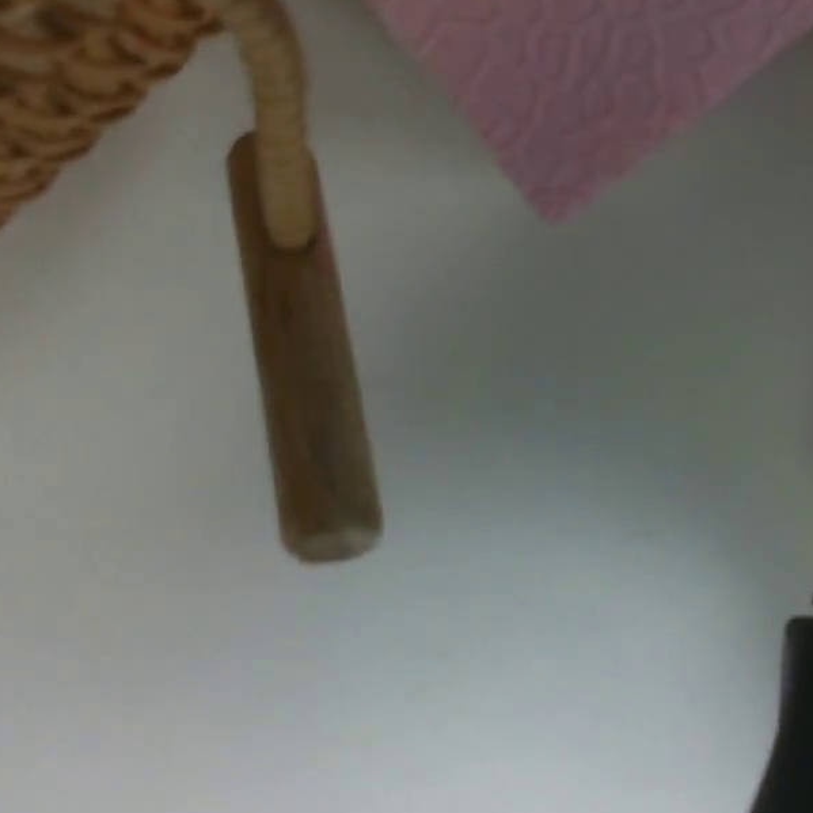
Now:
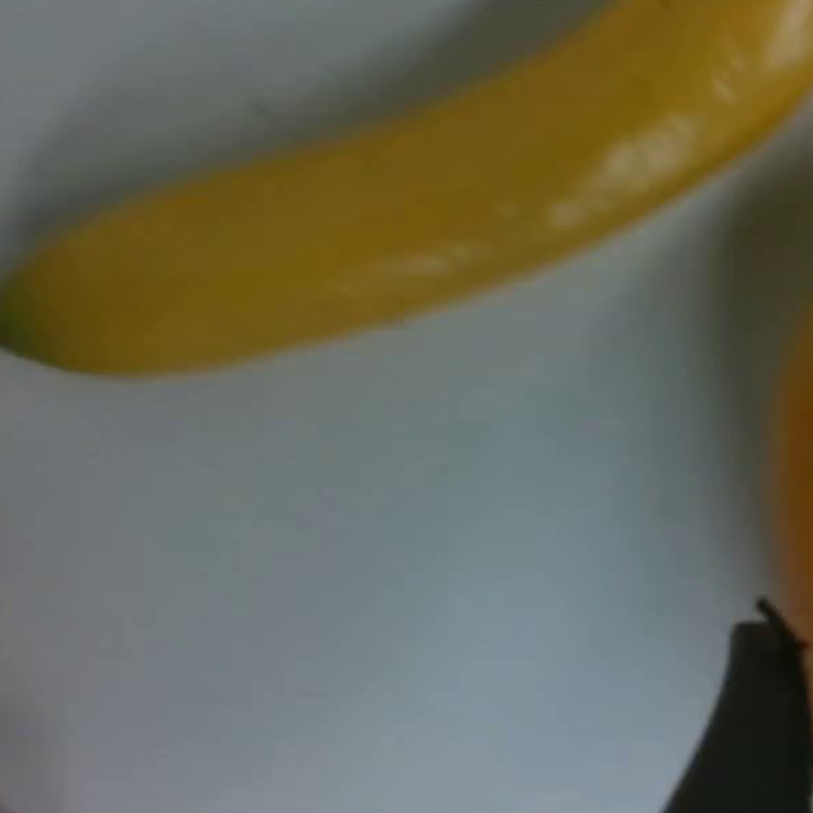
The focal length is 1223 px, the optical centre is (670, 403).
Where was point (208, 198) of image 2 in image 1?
out of view
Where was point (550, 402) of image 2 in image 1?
out of view
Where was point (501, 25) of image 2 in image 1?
out of view
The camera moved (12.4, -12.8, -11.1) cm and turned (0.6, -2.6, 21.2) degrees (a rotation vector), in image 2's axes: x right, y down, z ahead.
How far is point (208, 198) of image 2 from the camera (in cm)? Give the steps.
Match in image 1: out of view, so can't triangulate
Depth: about 18.9 cm
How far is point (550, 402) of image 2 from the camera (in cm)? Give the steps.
Match in image 1: out of view, so can't triangulate
Depth: about 22.7 cm
